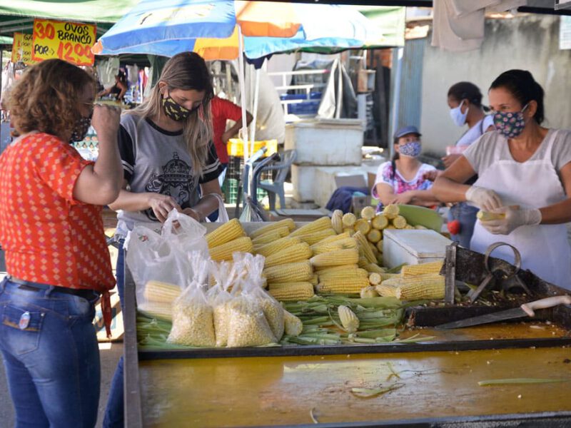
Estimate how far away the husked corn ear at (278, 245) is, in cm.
311.1
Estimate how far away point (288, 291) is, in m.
2.73
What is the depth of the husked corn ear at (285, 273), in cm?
281.1
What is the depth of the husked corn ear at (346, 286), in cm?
286.5
